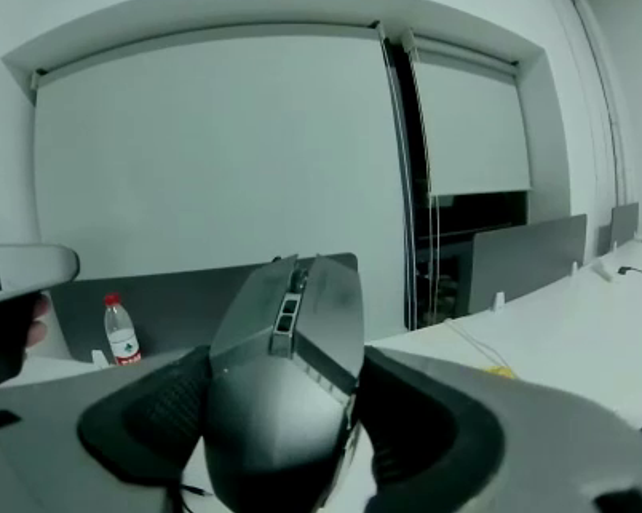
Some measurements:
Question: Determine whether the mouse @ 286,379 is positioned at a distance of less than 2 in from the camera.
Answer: No

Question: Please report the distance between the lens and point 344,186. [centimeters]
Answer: 71.4 cm, roughly.

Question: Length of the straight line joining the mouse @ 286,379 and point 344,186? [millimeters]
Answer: Around 683 mm, point to point.

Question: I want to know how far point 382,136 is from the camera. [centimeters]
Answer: 71.5 cm or so.

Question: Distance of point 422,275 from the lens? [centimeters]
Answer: Its depth is about 92.8 cm.

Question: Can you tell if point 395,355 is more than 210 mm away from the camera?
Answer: No

